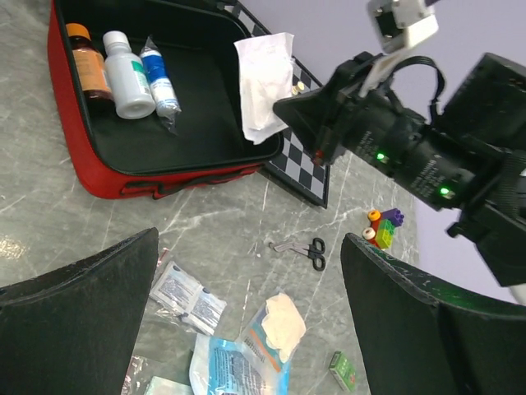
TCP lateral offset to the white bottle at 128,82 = left: 15 cm
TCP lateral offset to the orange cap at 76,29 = left: 21 cm
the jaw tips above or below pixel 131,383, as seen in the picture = above
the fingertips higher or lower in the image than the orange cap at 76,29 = lower
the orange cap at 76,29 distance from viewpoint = 36 cm
